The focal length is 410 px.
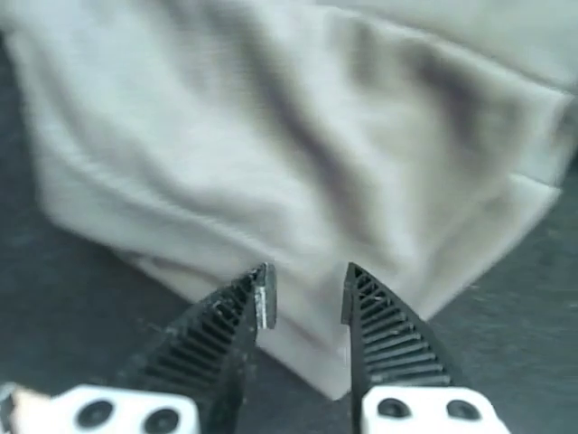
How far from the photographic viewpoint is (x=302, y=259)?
138mm

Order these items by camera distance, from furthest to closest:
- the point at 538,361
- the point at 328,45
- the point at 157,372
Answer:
the point at 538,361 → the point at 328,45 → the point at 157,372

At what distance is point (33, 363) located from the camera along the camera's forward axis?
0.469 ft

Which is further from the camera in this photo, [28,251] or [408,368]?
[28,251]

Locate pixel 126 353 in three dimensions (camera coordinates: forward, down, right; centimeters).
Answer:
(14.6, 5.0, -5.6)

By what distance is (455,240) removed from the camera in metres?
0.144

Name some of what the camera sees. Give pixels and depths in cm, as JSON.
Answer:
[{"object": "folded grey cloth", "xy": [270, 154], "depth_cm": 13.3}]

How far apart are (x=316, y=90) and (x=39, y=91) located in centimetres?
8.1

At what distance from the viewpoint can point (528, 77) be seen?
12.2cm

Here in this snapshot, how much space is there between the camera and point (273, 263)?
138mm

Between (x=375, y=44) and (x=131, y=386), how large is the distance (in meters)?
0.112

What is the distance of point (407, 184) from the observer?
13.8cm

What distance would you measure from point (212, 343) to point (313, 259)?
4.9 centimetres

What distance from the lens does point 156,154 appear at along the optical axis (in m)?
0.128

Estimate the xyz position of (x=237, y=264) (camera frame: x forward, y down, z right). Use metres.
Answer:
(0.137, 0.018, -0.016)

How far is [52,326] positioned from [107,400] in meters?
0.073

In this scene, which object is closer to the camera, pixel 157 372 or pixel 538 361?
pixel 157 372

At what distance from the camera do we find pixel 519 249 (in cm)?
14.5
